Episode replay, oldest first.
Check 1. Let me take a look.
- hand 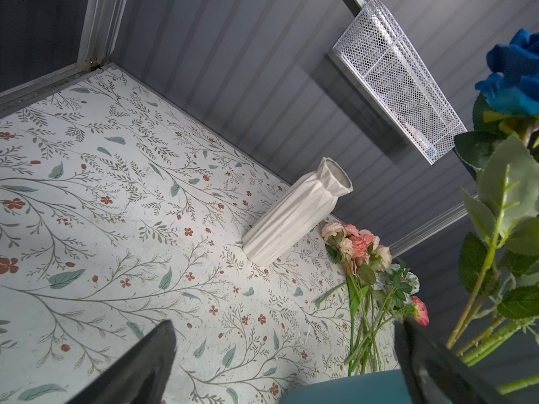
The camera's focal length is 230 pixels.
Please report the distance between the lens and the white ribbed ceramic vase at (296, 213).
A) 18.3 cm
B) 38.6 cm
B) 38.6 cm

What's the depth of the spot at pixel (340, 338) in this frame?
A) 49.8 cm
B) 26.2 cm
A) 49.8 cm

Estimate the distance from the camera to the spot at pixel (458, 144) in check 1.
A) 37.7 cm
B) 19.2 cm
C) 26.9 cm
B) 19.2 cm

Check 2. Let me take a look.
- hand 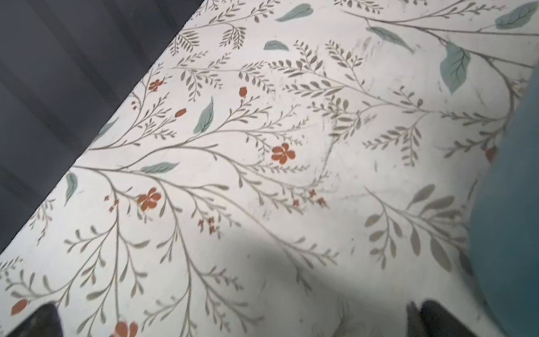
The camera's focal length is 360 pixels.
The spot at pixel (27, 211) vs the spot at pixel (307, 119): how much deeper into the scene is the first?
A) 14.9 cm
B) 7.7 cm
B) 7.7 cm

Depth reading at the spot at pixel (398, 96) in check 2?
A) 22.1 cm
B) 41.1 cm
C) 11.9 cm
A) 22.1 cm

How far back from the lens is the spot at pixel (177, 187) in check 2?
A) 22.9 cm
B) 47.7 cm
A) 22.9 cm

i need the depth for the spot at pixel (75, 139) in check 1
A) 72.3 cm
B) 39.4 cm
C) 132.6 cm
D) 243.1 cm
B) 39.4 cm

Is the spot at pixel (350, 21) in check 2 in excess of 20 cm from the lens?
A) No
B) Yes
B) Yes

